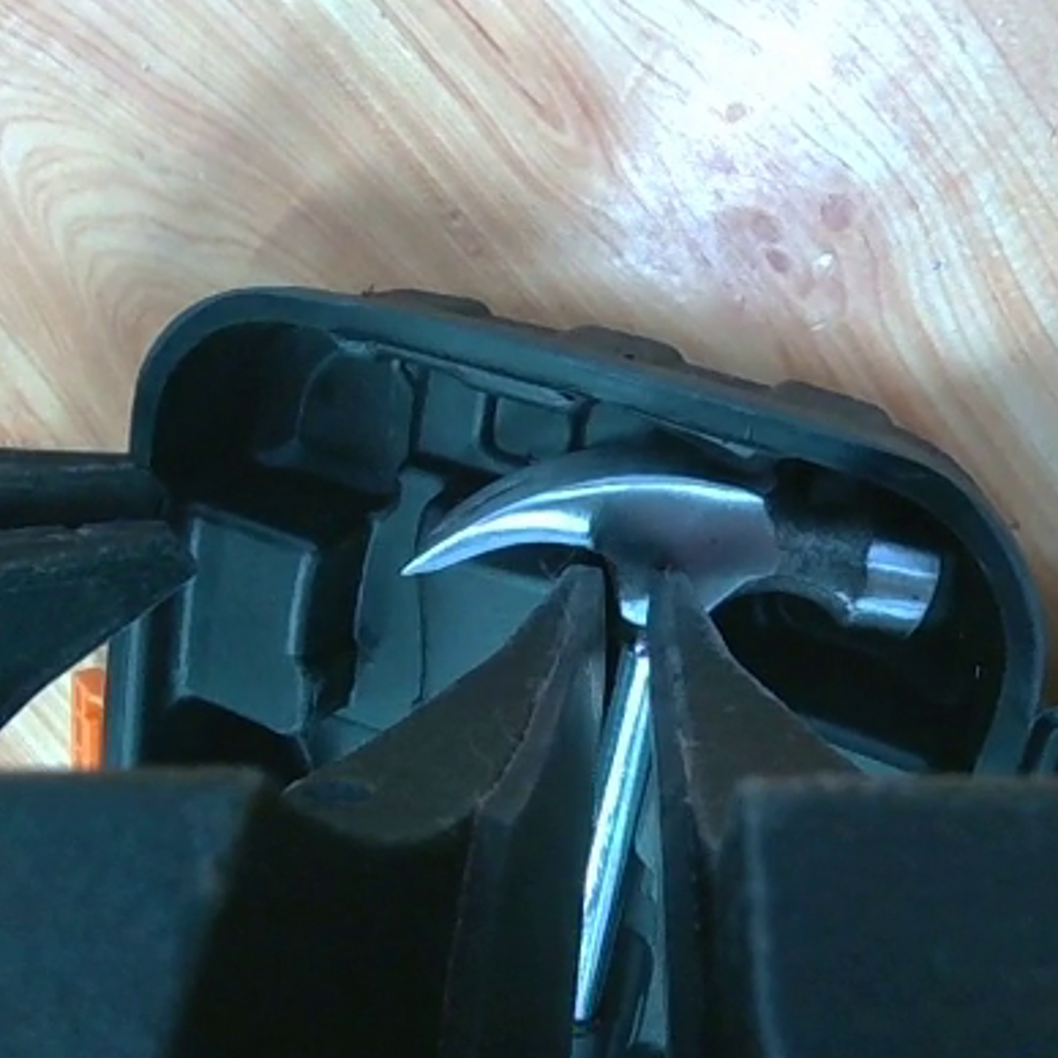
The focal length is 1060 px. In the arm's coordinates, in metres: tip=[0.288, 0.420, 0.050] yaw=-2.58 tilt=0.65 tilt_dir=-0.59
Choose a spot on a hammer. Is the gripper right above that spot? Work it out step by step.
Hammer: at (653, 519)
Spot straight below the gripper: (628, 595)
Offset right in the image ≈ 0.003 m
Offset up in the image ≈ 0.011 m
Image right, in the arm's axes = (cos(yaw), sin(yaw)) = (cos(-2.58), sin(-2.58)) = (-0.846, -0.533)
Image up, in the arm's axes = (-sin(yaw), cos(yaw)) = (0.533, -0.846)
Move = offset right × image right + offset up × image up = 0.003 × (-0.846, -0.533) + 0.011 × (0.533, -0.846) = (0.003, -0.011) m
Target = tip + move = (0.288, 0.420) + (0.003, -0.011) = (0.291, 0.409) m
Length of the move = √(0.003² + (-0.011)²) = 0.011 m
Lined up (within 0.02 m)? 0.011 < 0.02, so yes
